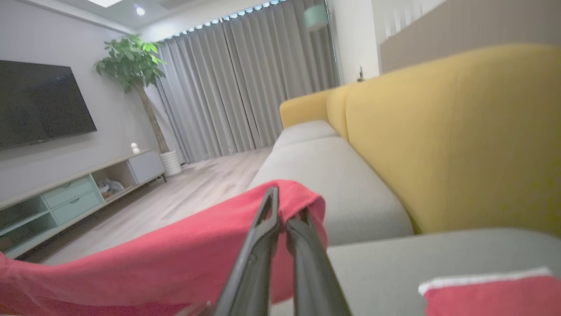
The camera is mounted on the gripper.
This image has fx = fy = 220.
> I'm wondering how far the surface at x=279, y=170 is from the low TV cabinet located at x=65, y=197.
Around 6.4 ft.
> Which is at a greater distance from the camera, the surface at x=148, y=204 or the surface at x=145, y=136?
The surface at x=145, y=136.
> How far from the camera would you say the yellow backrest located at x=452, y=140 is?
Around 1.4 ft.
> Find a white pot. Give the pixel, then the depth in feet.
x=171, y=163, 10.3 ft
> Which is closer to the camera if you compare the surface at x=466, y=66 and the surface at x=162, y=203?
The surface at x=466, y=66.
